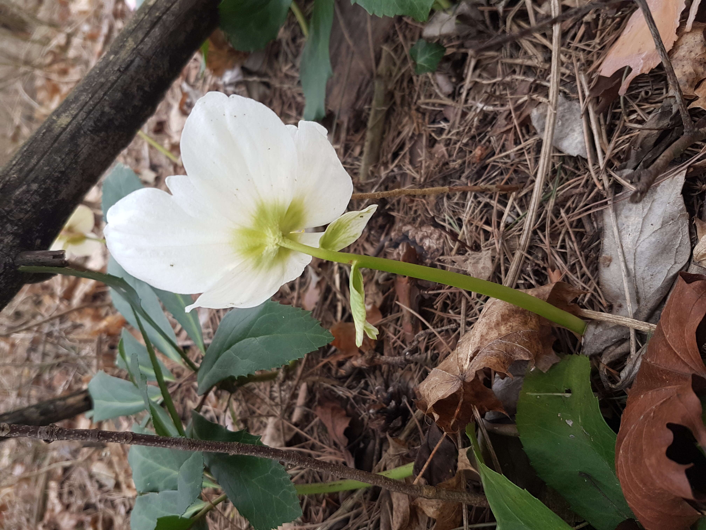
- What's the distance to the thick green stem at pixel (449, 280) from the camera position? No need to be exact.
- 141 mm
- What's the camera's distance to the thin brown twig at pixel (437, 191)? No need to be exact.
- 188 mm
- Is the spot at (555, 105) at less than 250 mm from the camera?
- yes
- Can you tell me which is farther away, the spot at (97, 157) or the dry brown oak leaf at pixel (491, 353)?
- the spot at (97, 157)
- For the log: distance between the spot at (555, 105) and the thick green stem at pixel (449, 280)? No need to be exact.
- 85 mm
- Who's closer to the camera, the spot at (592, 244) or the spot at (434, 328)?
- the spot at (592, 244)
